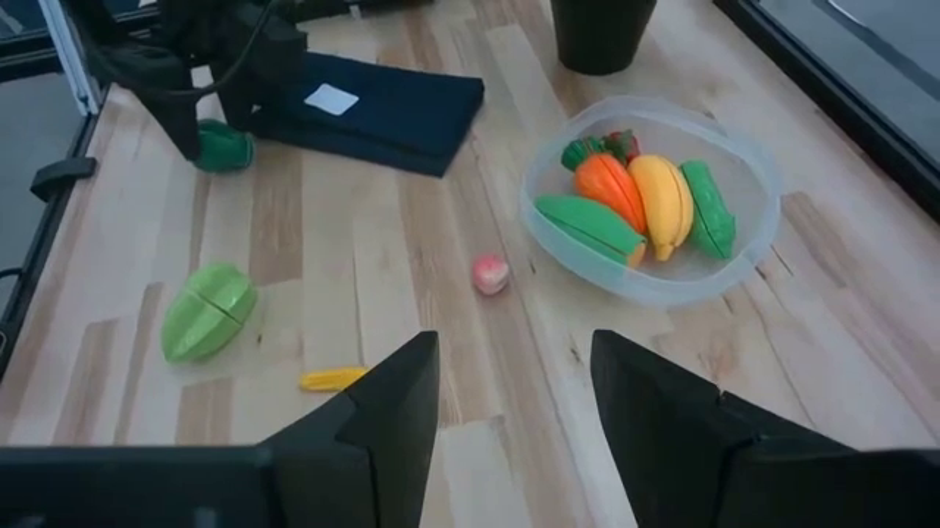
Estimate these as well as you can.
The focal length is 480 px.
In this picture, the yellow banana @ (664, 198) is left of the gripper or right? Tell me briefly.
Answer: Easy: right.
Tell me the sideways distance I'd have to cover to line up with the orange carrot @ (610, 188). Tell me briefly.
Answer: About 9.2 centimeters right.
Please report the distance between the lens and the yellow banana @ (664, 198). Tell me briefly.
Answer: Close to 34.8 centimeters.
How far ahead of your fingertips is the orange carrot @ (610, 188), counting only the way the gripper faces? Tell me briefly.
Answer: That'd be 26.3 centimeters.
